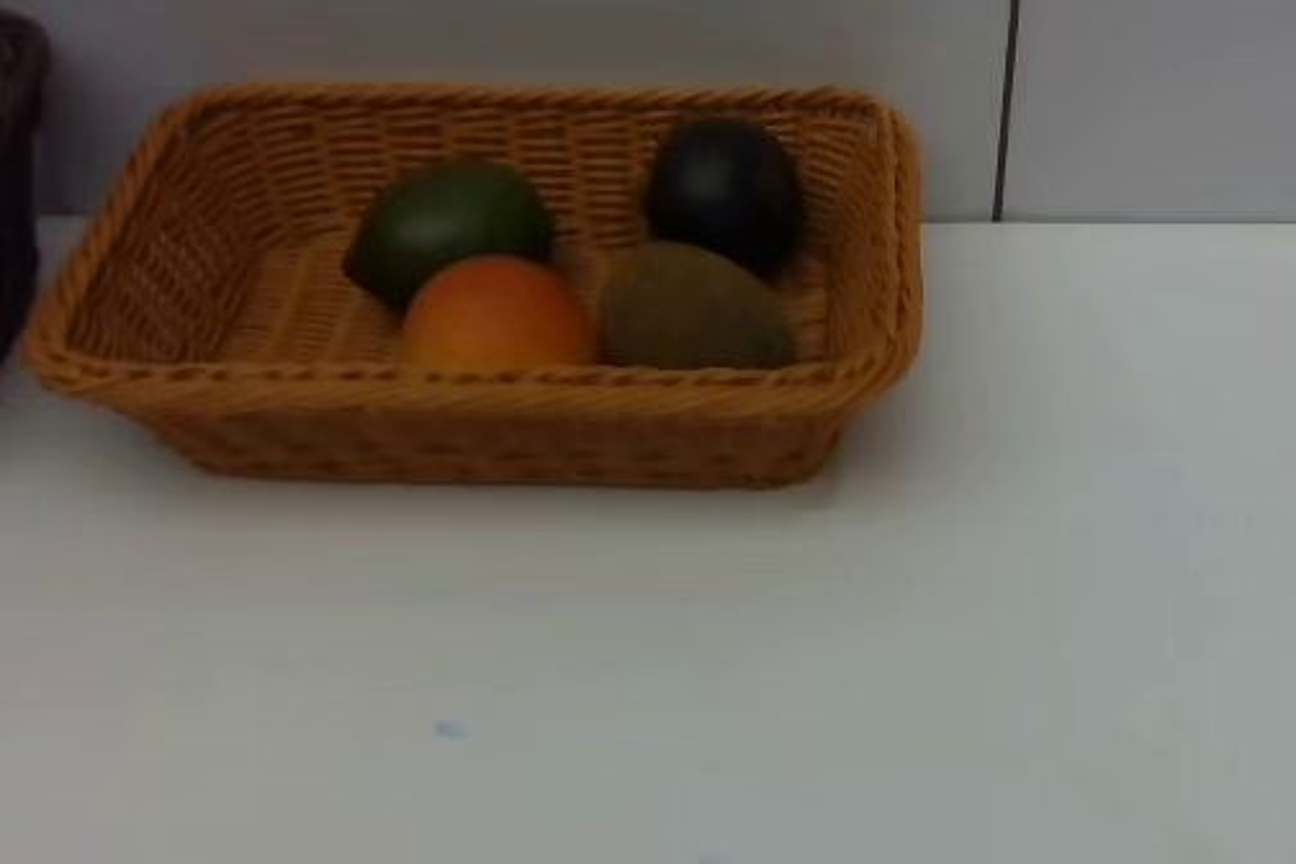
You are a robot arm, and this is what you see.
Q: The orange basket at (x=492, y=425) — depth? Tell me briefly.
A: Along the camera's viewing axis, the orange basket at (x=492, y=425) is 465 millimeters out.
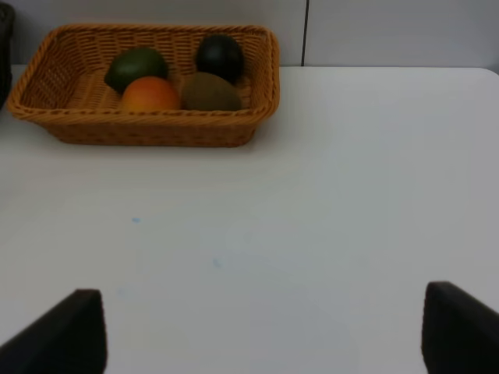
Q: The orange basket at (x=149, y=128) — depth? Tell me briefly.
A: Along the camera's viewing axis, the orange basket at (x=149, y=128) is 511 millimeters out.
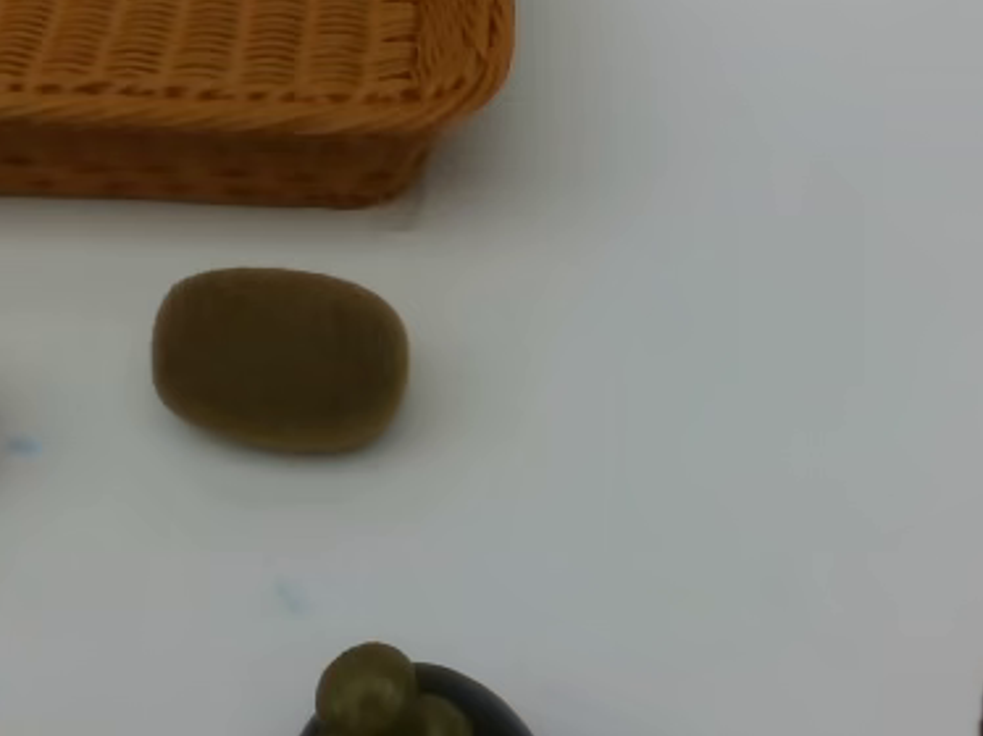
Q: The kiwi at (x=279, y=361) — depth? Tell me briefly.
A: Along the camera's viewing axis, the kiwi at (x=279, y=361) is 456 millimeters out.
